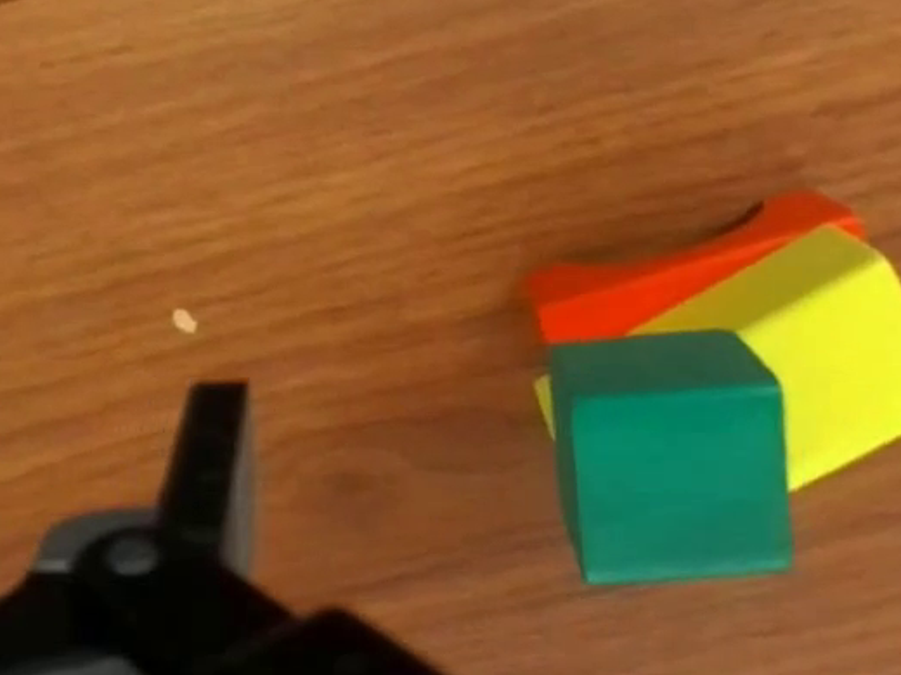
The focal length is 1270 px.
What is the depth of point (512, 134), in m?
0.252
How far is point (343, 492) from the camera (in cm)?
27.5
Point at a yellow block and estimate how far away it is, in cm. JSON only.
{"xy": [822, 312], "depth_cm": 19.5}
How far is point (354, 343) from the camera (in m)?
0.265
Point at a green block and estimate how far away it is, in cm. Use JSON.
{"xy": [667, 398], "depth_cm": 16.4}
